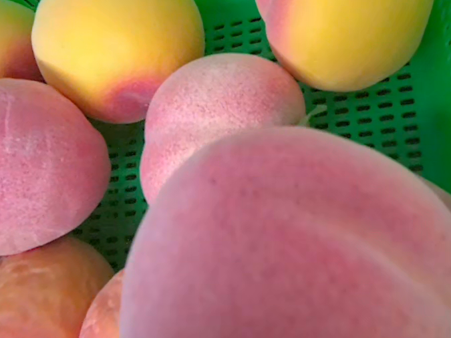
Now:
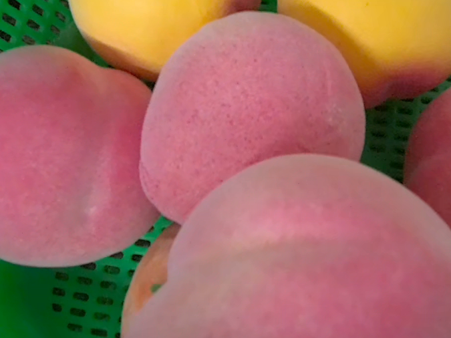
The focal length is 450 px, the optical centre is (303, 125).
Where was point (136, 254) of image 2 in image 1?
hidden
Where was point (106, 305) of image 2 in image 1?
hidden
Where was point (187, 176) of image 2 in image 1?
out of view
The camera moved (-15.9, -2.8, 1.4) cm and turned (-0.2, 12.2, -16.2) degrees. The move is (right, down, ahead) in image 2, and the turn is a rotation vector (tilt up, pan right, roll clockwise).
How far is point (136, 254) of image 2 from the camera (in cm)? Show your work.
In image 1: hidden, so can't triangulate
Estimated depth: about 21.2 cm
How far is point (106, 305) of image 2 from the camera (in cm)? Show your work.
In image 1: hidden, so can't triangulate
Estimated depth: about 20.9 cm
